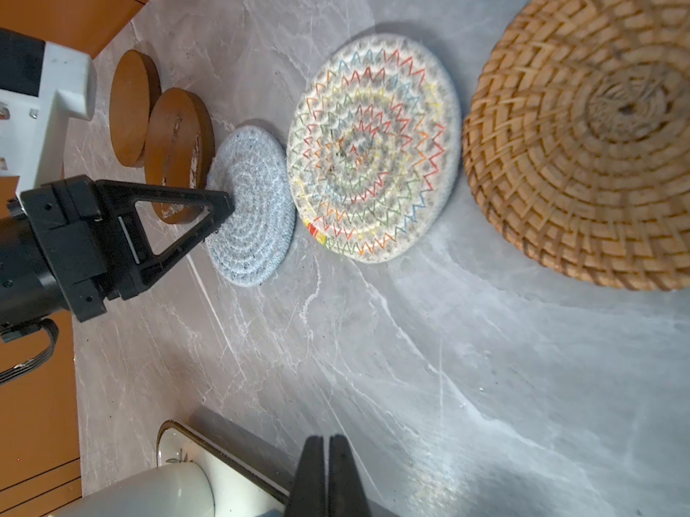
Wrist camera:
Which one is deeper in the image, the spot at (346, 176) or the spot at (474, 316)? Answer in a sentence. -> The spot at (346, 176) is the more distant one.
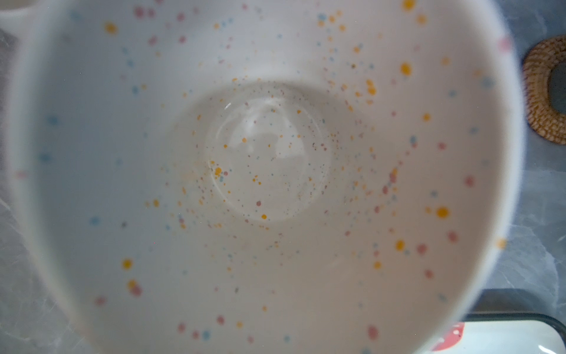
Which one is deeper in the image, the spot at (59, 337) or the spot at (274, 288)? Answer in a sentence. -> The spot at (59, 337) is the more distant one.
